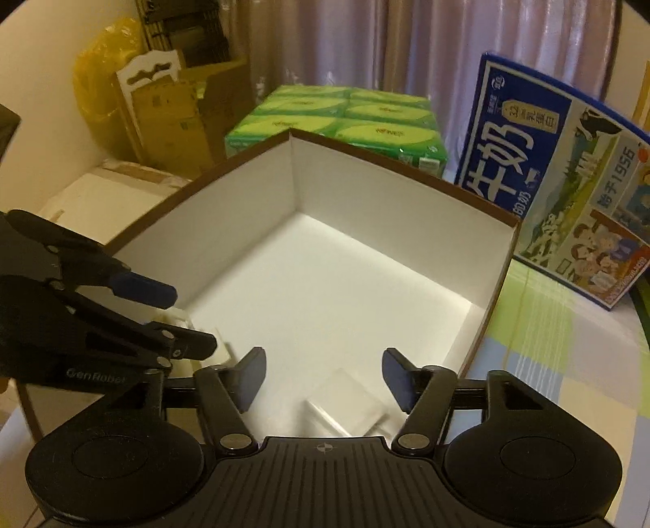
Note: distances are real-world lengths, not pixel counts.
point-to-point distance pixel <527, 84>–pixel <159, 75> - 1.37 metres
Distance (pixel <365, 164>, pixel <336, 230>) - 0.11 metres
straight-line distance pixel <506, 54> to pixel <280, 204> - 1.12 metres
pixel <506, 54> range from camera - 0.74 metres
